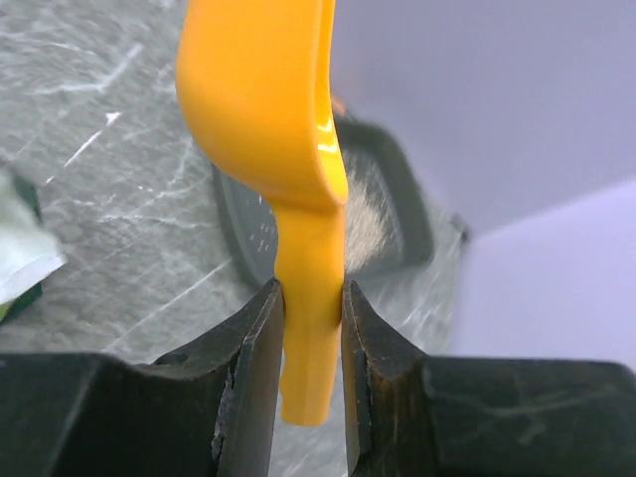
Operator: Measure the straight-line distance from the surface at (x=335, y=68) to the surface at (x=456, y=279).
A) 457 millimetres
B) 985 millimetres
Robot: A)
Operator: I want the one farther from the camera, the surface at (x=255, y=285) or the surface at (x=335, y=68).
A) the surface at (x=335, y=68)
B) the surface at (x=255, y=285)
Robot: A)
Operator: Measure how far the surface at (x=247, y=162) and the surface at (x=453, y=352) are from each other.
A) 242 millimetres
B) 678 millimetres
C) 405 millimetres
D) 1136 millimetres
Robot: B)
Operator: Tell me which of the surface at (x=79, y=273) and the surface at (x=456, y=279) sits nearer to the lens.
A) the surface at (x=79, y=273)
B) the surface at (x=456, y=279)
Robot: A)
